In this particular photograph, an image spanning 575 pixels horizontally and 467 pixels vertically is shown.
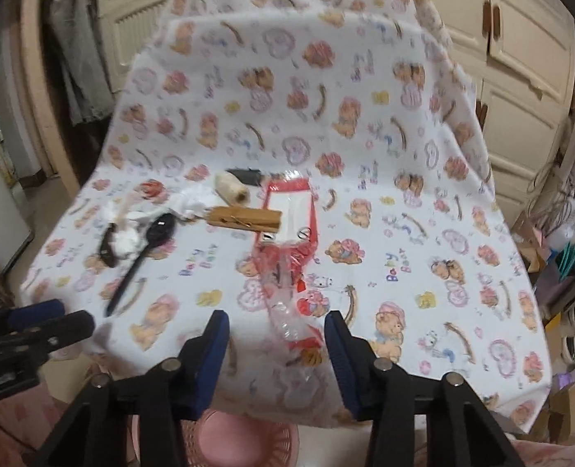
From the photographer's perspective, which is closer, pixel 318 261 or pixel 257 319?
pixel 257 319

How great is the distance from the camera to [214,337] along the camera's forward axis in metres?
0.092

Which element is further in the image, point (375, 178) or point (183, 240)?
point (375, 178)

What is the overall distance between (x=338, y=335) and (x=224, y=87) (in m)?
0.271

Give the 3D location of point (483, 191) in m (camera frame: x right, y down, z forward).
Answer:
(0.248, -0.058, 0.246)

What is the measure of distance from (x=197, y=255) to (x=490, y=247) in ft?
0.996

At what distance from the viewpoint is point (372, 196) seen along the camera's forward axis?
27.0 centimetres

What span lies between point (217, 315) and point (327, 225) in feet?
0.481

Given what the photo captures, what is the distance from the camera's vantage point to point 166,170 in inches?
12.29

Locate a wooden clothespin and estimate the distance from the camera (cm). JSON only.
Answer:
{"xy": [245, 218], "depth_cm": 21.7}

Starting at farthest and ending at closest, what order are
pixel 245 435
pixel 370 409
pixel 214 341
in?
pixel 245 435
pixel 214 341
pixel 370 409

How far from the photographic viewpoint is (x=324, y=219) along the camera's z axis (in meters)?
0.237

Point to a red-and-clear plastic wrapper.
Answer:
[291,261]

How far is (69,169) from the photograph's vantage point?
0.417 metres

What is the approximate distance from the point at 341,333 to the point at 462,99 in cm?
28.4

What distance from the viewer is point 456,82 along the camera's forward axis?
0.636 feet

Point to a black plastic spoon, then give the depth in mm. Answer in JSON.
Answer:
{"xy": [142, 249], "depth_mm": 201}

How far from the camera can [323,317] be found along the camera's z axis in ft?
0.533

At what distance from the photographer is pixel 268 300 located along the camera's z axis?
0.167 m

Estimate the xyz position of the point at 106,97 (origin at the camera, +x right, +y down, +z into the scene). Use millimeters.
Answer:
(-442, -351, 440)

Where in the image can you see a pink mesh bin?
(229, 451)
